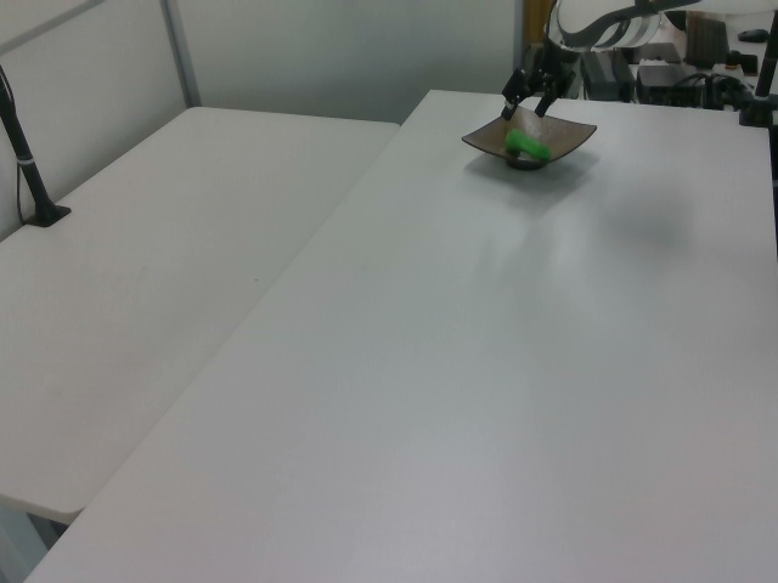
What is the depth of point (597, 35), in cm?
114.6
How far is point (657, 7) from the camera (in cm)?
106.1
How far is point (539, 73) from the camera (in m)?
1.358
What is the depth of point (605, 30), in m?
1.143
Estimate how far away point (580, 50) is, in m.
1.310
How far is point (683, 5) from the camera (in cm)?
104.5
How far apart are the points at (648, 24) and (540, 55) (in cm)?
20.8
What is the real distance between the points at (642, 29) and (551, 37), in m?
0.169
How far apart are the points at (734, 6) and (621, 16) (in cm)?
15.4
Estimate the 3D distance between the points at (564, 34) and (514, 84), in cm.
19.1
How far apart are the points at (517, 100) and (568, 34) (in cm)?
22.5
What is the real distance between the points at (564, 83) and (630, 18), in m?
0.332
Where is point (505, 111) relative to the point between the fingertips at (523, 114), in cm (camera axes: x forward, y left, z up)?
-3.8, 4.2, -0.2
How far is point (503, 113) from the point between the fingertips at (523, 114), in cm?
5.6
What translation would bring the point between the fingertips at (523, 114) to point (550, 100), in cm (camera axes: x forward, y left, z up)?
-0.5, -5.1, 2.7
